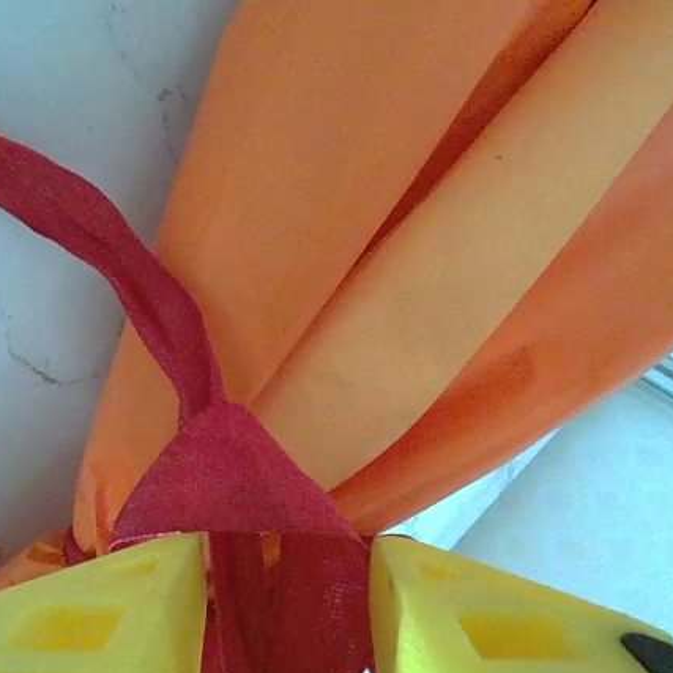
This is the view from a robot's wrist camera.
> Where is the ribbon seen at (254, 473) relative to my fingertips, in my own frame? Reply in plain English.
To bring the fingertips to the ribbon seen at (254, 473), the gripper must move 0.5 cm left, 1.3 cm up and 0.7 cm forward.
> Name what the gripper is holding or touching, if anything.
A dark red strip of fabric
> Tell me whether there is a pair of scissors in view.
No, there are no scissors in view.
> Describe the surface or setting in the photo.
The background is a pale, whitish surface with thin, dark, marble-like veins.
